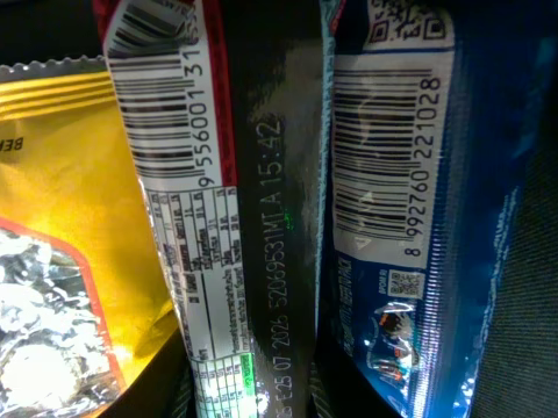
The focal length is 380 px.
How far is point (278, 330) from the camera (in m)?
0.07
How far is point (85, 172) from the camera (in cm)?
7.1
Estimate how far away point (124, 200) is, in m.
0.07
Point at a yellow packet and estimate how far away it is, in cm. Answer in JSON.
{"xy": [22, 305], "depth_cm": 8.2}
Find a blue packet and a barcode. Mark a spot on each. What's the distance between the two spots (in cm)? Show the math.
Blue packet: at (444, 70), depth: about 5.3 cm
Barcode: at (405, 282), depth: about 6.8 cm
Gap across the image: about 3.3 cm
Depth gap = 6.8 - 5.3 = 1.5 cm
Straight-line distance = sqrt(gap across the image^2 + depth gap^2) = sqrt(3.3^2 + 1.5^2) = 3.6 cm
